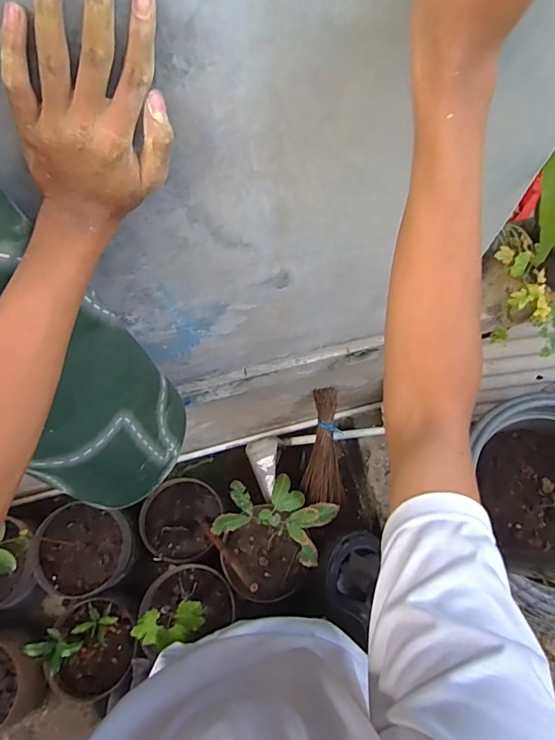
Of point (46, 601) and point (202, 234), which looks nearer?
point (202, 234)

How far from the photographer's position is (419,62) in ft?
0.896

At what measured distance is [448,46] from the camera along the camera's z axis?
10.23 inches

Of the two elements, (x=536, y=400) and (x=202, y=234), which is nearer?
(x=202, y=234)

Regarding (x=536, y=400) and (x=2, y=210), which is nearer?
(x=2, y=210)

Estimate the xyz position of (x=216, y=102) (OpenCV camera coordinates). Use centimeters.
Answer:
(-4.6, -20.3, 34.6)

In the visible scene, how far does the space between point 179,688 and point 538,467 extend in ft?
4.288

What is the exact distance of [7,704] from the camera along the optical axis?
1335mm

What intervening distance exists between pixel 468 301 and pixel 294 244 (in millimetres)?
267

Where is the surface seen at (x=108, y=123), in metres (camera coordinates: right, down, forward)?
(-0.113, -0.165, 0.309)

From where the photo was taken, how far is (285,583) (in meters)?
1.281

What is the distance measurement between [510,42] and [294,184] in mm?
209

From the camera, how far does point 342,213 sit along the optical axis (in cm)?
50.6

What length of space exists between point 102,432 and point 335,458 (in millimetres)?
920

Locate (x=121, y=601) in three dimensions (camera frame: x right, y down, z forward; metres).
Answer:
(-0.449, 0.670, 1.347)

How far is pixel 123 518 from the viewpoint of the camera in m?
1.305

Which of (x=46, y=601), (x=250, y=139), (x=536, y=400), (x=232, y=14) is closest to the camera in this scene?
(x=232, y=14)

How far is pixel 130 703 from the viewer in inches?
14.01

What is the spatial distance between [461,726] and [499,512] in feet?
3.899

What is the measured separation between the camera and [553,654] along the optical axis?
58.02 inches

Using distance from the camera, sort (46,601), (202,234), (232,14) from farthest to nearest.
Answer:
(46,601), (202,234), (232,14)

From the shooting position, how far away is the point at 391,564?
0.941 feet

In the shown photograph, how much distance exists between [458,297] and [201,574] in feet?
4.085
